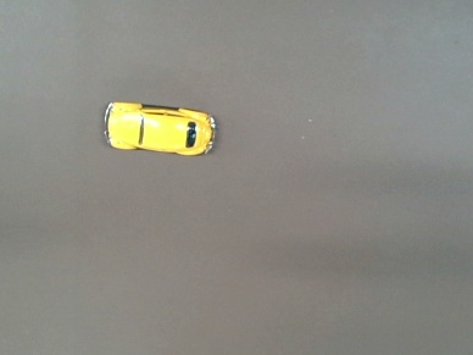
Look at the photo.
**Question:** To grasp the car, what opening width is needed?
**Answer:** About 0.044 metres across.

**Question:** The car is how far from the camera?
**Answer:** Roughly 0.461 metres.

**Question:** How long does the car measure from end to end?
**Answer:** About 0.110 metres, I think.

